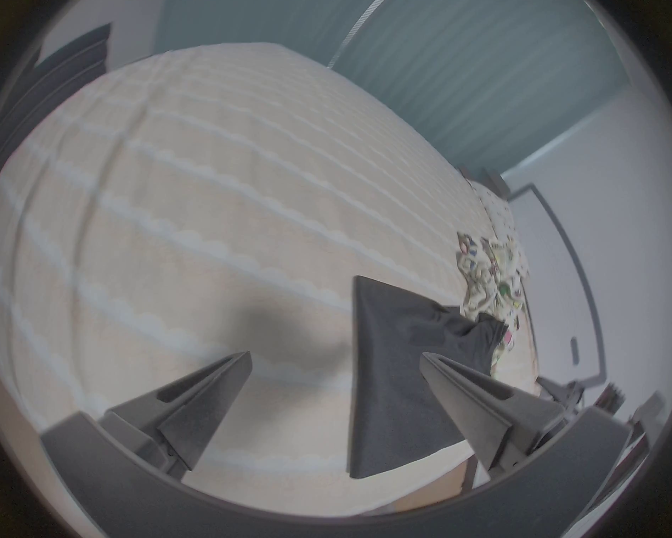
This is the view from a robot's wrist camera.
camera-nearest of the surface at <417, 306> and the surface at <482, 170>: surface at <417, 306>
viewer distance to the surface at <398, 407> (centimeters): 15.4
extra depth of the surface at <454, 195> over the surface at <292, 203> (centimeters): 45.1
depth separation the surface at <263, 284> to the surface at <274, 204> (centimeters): 3.5
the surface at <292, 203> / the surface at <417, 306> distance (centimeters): 19.6
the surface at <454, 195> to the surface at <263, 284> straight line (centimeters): 81.2
